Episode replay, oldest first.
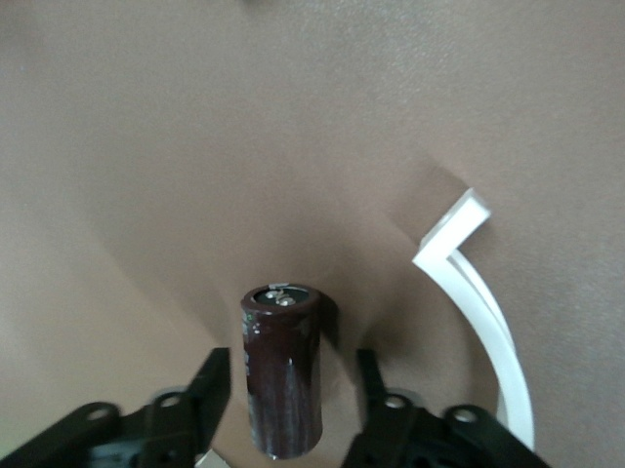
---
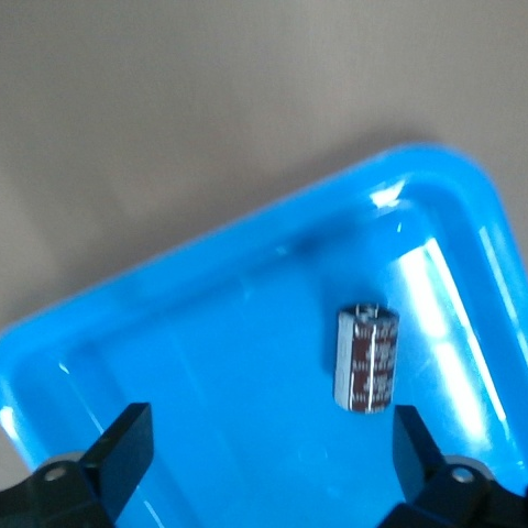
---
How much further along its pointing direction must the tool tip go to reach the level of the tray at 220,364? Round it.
Roughly 3 inches.
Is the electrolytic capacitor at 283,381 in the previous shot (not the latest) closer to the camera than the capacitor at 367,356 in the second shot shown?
Yes.
